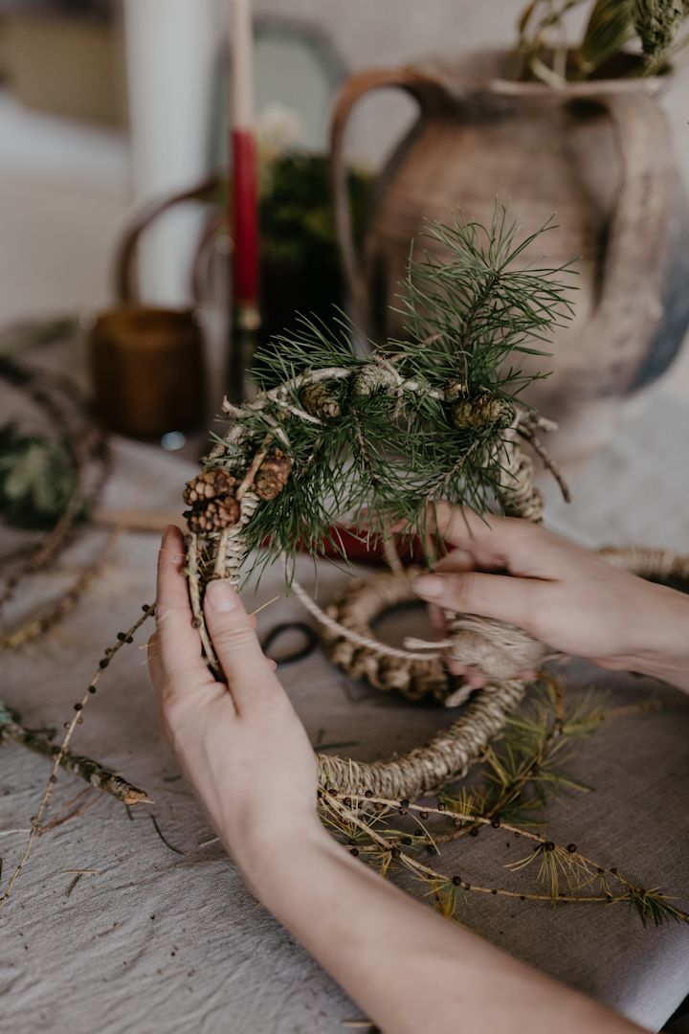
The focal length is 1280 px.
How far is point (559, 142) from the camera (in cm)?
84.5
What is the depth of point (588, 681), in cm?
80.3
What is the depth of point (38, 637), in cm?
81.6
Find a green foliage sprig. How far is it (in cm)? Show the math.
Pixel: (402, 393)
Edges: (247, 535), (550, 225)
Size in the image = sqrt((550 - 247)^2 + (535 - 225)^2) = 433 px
True size: about 22.1 cm
Depth = focal length * true size / size in the image = 1280 * 22.1 / 433 = 65.3 cm
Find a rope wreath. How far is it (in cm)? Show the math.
Pixel: (352, 637)
Edges: (254, 401), (479, 752)
Size in the image = sqrt((479 - 254)^2 + (752 - 401)^2) = 417 px
True size: about 21.9 cm
Depth = focal length * true size / size in the image = 1280 * 21.9 / 417 = 67.2 cm
